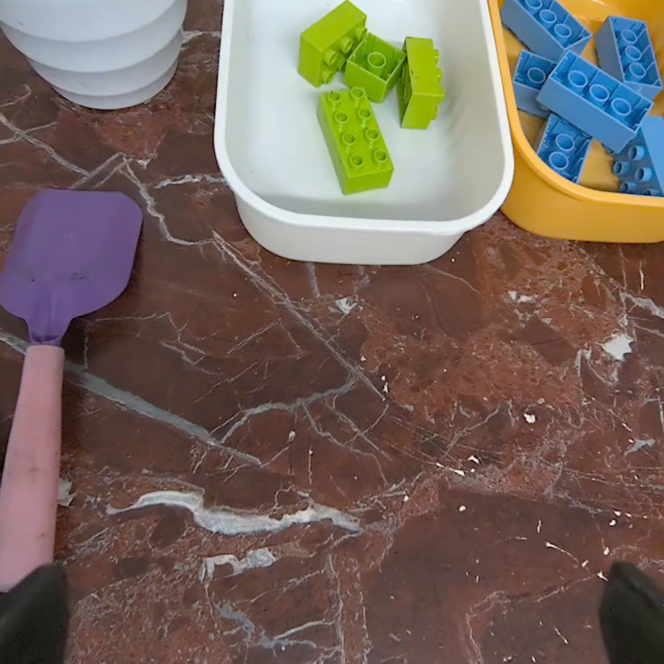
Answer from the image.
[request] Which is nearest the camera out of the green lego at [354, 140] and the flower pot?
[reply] flower pot
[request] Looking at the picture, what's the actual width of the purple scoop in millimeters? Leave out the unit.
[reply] 68
